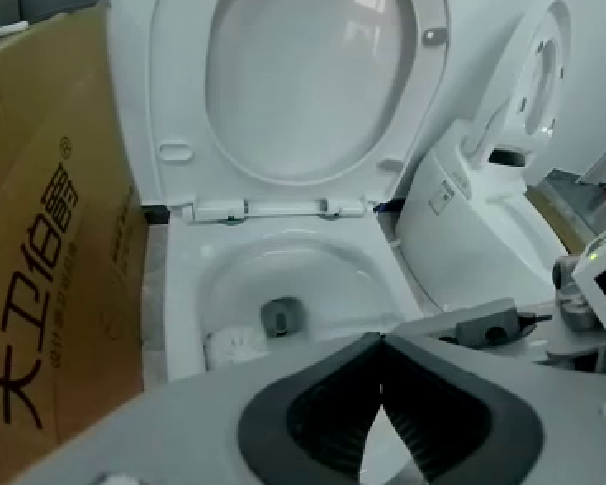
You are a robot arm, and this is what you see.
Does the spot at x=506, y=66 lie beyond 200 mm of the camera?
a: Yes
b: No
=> a
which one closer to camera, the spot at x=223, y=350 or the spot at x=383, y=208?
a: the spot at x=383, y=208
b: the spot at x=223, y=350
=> b
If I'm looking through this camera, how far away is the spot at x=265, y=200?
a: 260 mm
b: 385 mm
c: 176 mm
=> b
